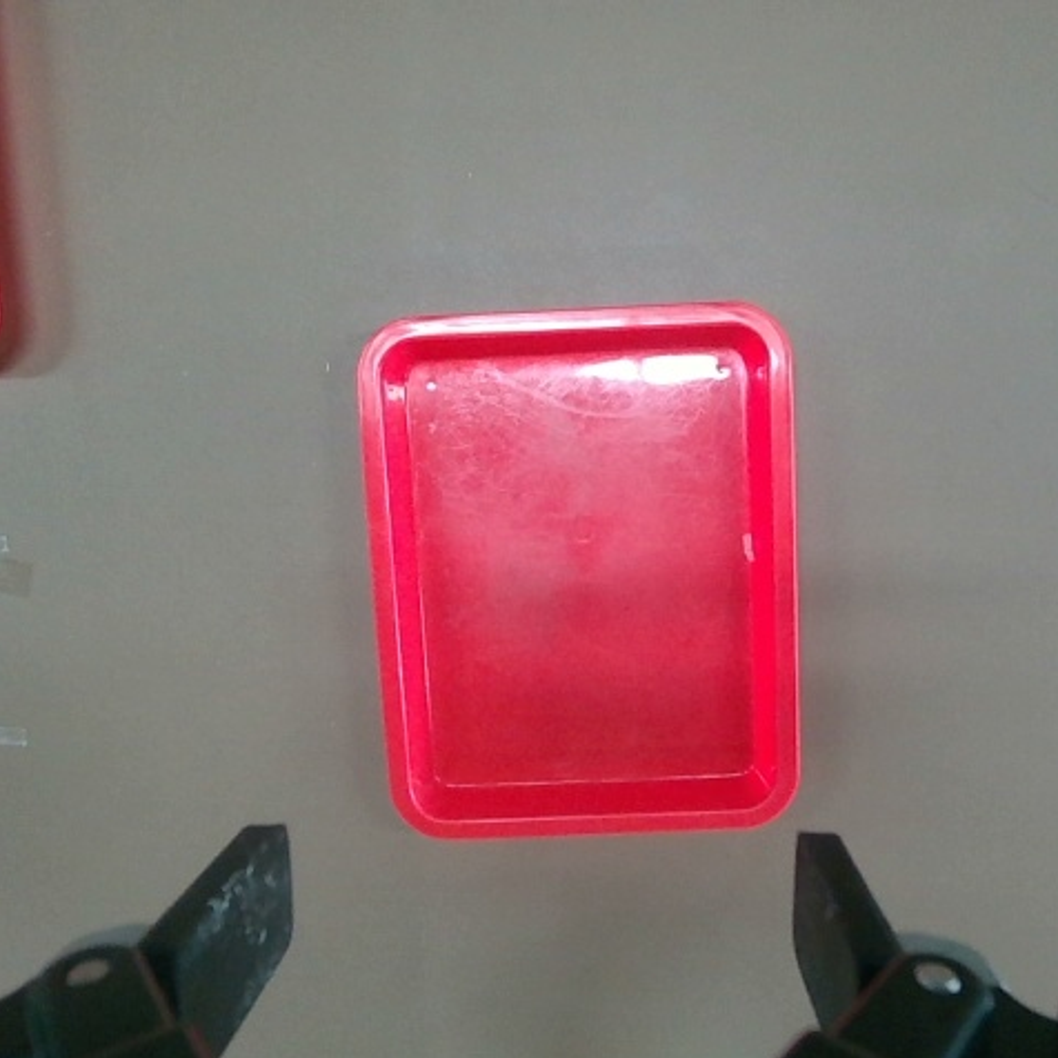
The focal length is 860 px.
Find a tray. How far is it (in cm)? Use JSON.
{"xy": [581, 472], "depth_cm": 55.9}
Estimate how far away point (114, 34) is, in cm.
53.2
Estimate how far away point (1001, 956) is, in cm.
59.8
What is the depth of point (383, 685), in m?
0.550
